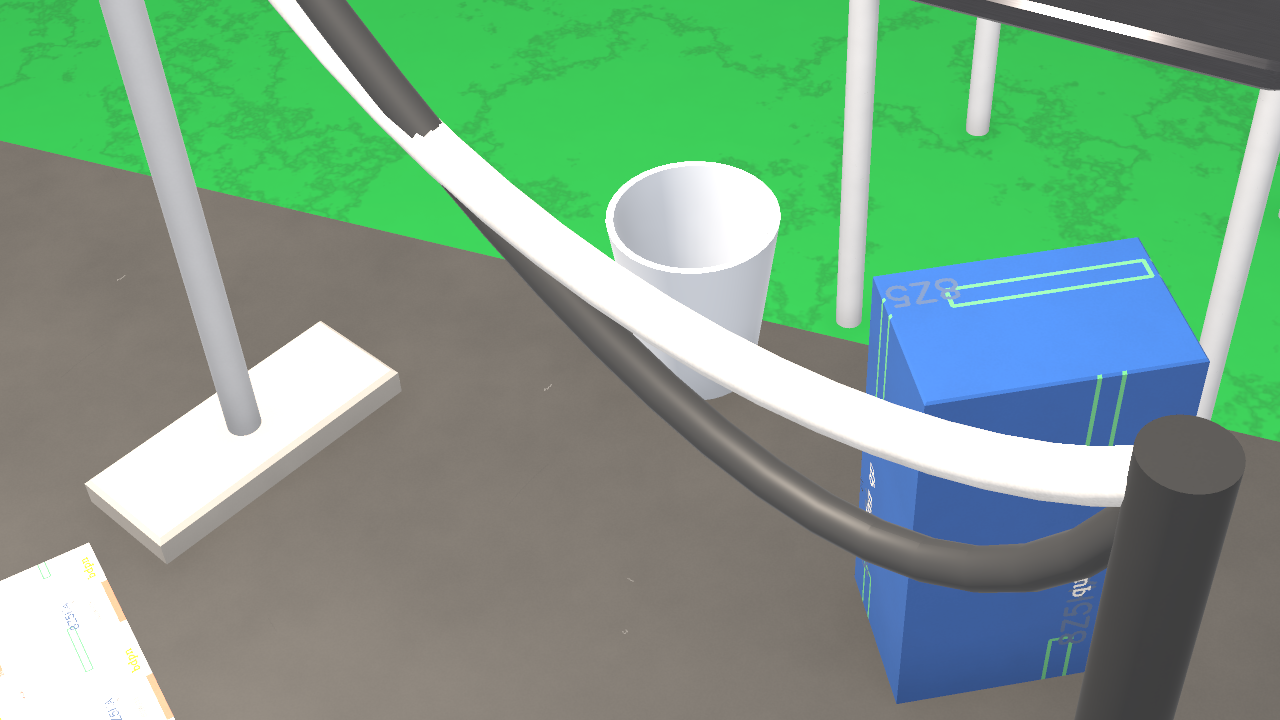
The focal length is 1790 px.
The z-distance from the camera to the spot at pixel column 831, row 664 is 65.4cm.
The z-distance from the camera to the cup seen at column 699, row 235 is 75.8cm.
The z-distance from the camera to the box seen at column 1022, row 376 is 53.8cm.
